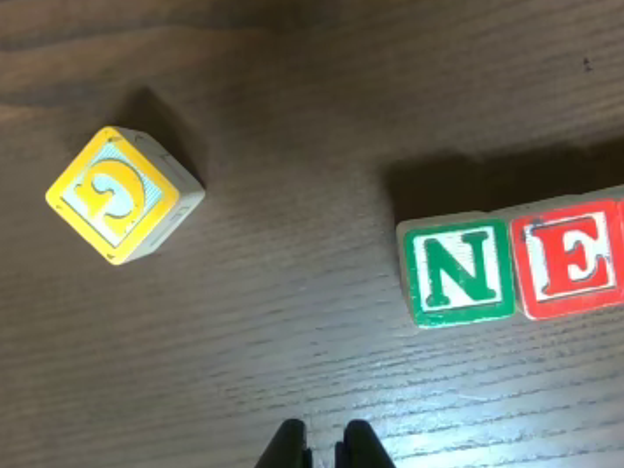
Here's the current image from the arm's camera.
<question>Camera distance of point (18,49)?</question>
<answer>19.5cm</answer>
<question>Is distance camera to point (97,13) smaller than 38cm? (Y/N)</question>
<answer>Y</answer>
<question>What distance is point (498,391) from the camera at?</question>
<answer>19.3cm</answer>
